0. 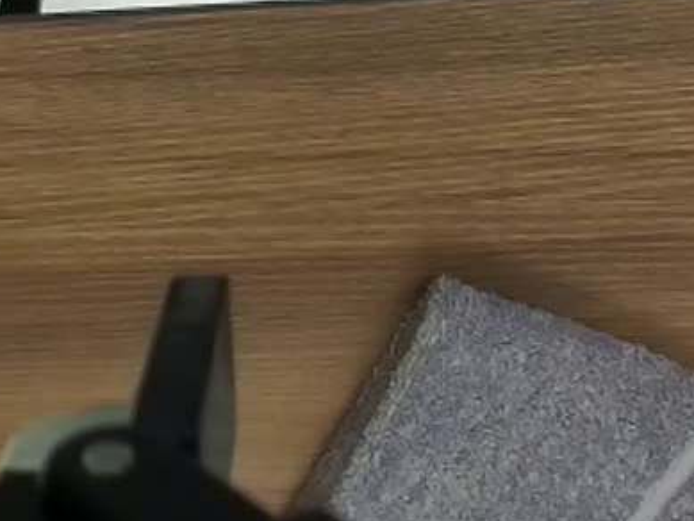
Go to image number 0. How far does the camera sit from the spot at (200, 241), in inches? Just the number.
22.3
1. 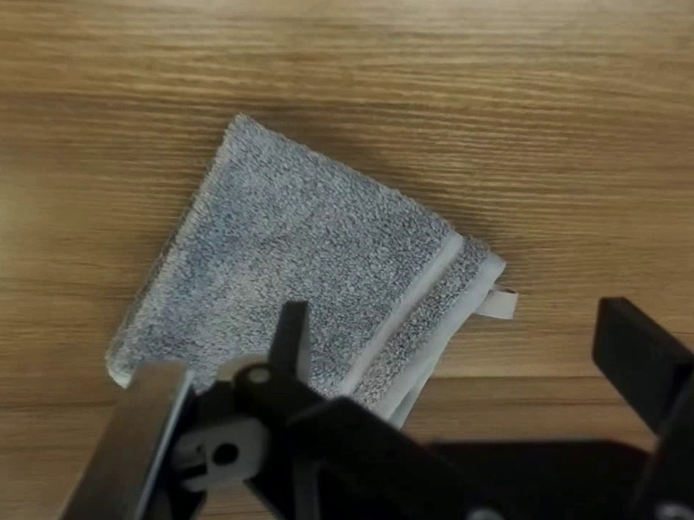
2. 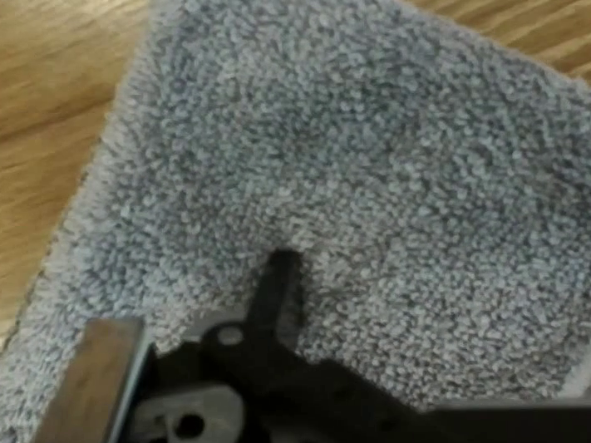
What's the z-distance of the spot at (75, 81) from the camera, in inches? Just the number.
6.8
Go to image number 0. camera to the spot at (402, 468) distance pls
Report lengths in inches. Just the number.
23.3
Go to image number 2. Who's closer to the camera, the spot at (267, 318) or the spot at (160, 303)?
spot at (267, 318)
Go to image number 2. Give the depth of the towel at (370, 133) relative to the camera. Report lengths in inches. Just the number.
6.3
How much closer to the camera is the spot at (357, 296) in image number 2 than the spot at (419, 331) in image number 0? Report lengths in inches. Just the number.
15.5
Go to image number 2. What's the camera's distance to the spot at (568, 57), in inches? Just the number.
6.3
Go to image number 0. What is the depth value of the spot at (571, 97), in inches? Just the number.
21.5
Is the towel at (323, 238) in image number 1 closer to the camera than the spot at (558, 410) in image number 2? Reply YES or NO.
NO
